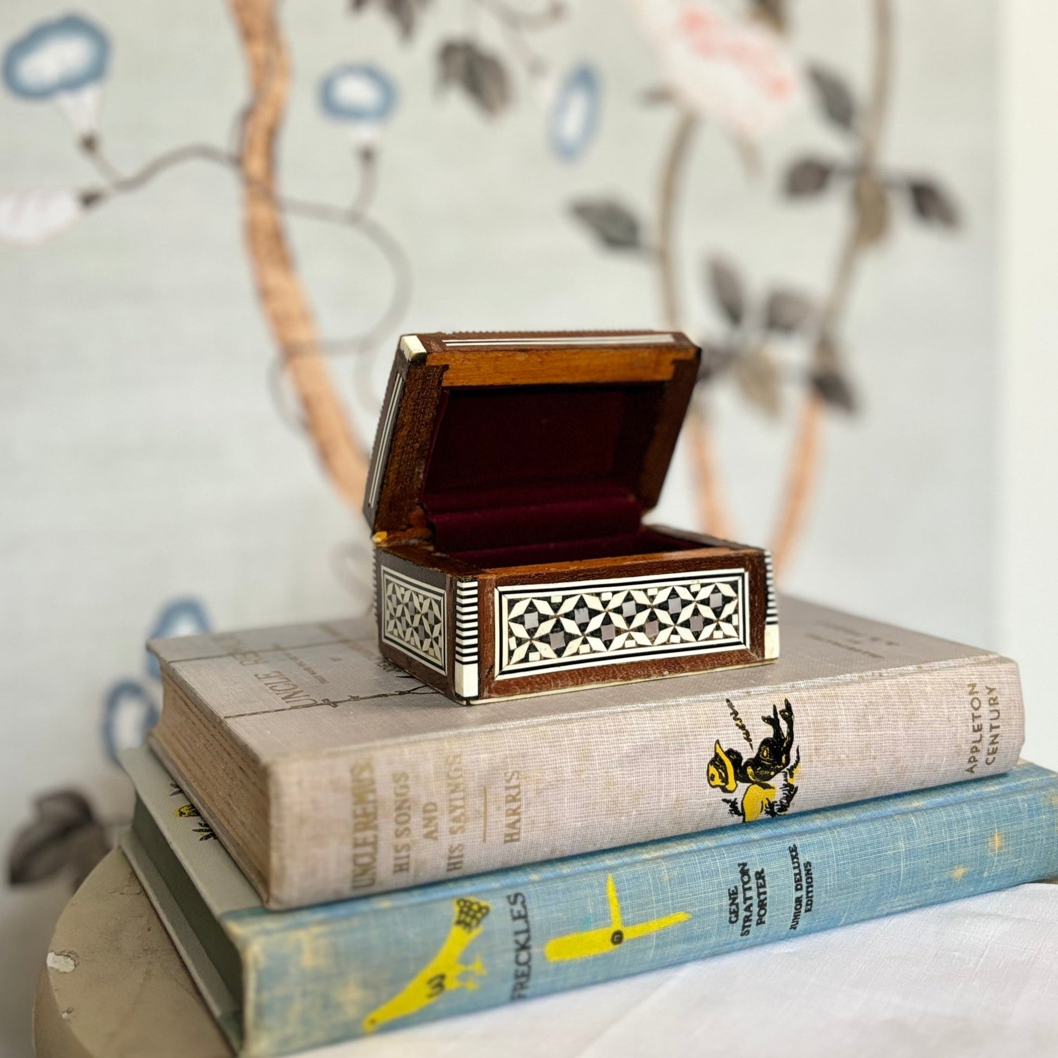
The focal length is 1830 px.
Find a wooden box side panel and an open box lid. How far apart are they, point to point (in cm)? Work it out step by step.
Wooden box side panel: pixel (626, 621), depth ≈ 43.1 cm
Open box lid: pixel (526, 436), depth ≈ 46.9 cm
Difference across the image ≈ 5.1 cm
Depth difference = 46.9 - 43.1 = 3.8 cm
Straight-line distance = √(difference across the image² + depth difference²) = √(5.1² + 3.8²) = 6.4 cm
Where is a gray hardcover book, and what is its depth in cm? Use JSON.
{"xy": [563, 758], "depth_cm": 40.1}
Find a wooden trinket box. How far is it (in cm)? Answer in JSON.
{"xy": [548, 520], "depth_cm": 47.8}
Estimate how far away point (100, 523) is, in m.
0.579
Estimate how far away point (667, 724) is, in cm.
41.2
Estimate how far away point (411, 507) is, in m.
0.455
